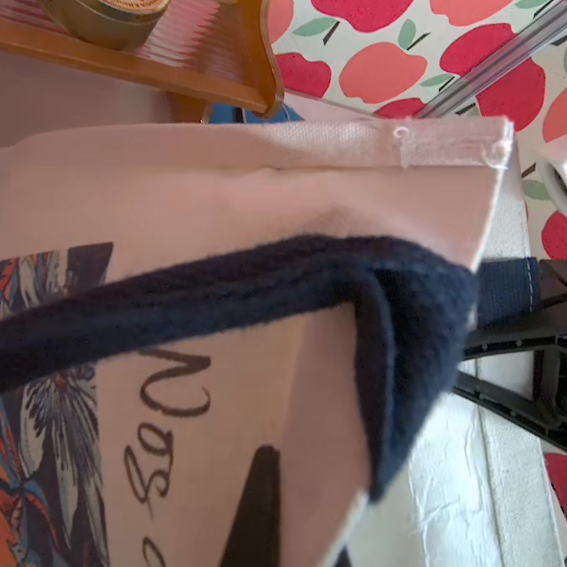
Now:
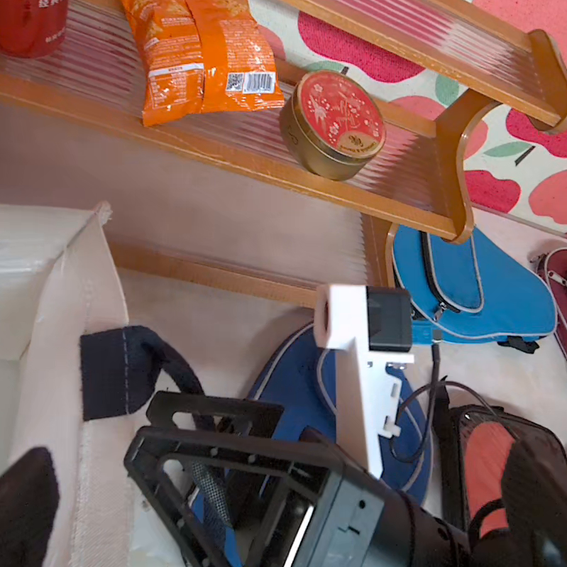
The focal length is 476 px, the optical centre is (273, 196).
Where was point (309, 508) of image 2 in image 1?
moved
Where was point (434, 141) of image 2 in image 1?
[236, 7]
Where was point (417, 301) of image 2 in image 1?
hidden
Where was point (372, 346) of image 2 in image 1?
moved
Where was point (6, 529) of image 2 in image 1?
on the gripper
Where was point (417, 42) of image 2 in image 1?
out of view
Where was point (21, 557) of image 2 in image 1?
on the gripper
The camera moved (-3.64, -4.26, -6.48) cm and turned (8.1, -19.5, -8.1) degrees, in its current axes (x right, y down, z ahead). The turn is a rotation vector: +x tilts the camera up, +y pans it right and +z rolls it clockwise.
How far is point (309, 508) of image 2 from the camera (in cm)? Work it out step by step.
Match in image 1: it moved, so can't triangulate
Estimated depth: about 18.0 cm
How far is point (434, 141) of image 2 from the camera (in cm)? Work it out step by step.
Match in image 1: (236, 7)
Lens distortion: small, but non-square pixels can throw off triangulation
Estimated depth: about 55.7 cm
